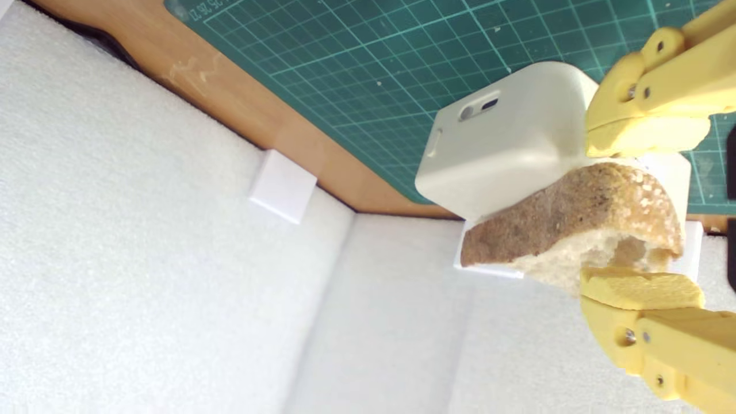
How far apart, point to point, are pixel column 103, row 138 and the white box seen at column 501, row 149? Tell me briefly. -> Straight line: 0.342 m.
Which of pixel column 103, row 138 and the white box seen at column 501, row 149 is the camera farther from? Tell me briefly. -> Farther: pixel column 103, row 138
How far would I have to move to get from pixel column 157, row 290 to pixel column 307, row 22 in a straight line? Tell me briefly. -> approx 0.296 m
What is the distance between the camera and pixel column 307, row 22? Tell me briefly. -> 0.258 m or so.
